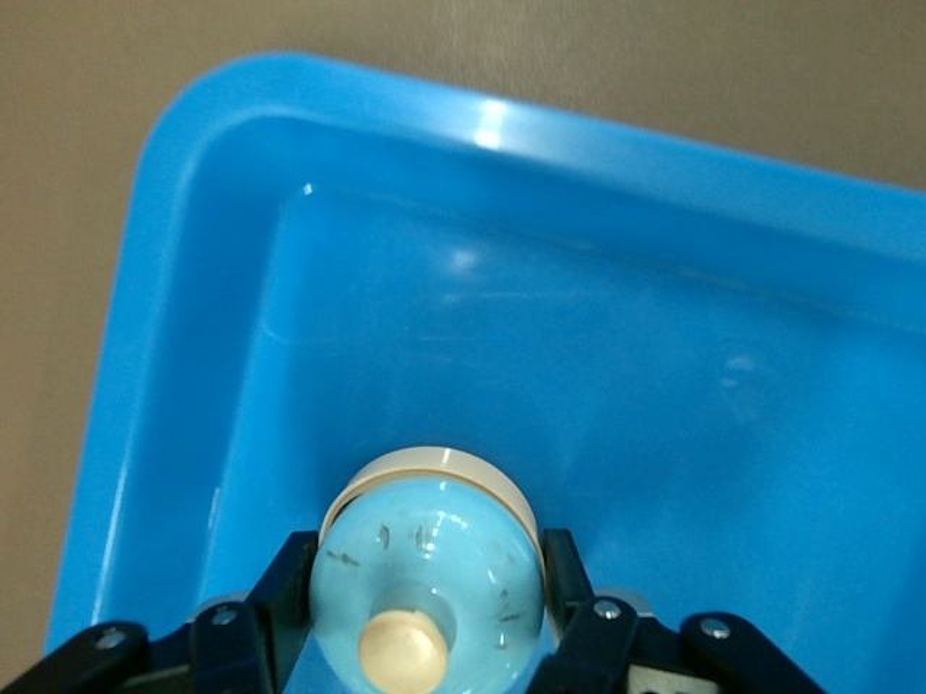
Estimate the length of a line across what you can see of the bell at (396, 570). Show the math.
True size ≈ 5.4 cm
Edge pixels: (313, 570), (544, 570)
Size in the image = 544 - 313 = 231 px
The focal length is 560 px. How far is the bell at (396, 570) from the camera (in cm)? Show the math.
Distance = focal length · true size / size in the image = 560 · 5.4 / 231 = 13.1 cm
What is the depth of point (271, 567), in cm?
13.4
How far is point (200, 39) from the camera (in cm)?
16.1
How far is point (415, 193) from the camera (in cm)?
14.9
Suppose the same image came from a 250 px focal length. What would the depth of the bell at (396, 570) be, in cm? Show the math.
Distance = focal length · true size / size in the image = 250 · 5.4 / 231 = 5.8 cm
